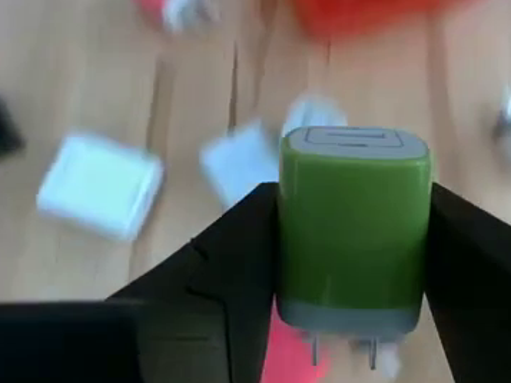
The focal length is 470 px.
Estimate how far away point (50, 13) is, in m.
0.26
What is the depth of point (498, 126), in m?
0.28
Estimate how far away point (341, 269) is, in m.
0.09
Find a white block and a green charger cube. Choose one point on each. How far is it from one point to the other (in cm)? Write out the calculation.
White block: pixel (102, 183), depth ≈ 22.5 cm
Green charger cube: pixel (352, 169), depth ≈ 8.7 cm
Offset across the image ≈ 11.1 cm
Depth offset = 22.5 − 8.7 = 13.8 cm
Total distance = √(offset across the image² + depth offset²) = √(11.1² + 13.8²) = 17.7 cm
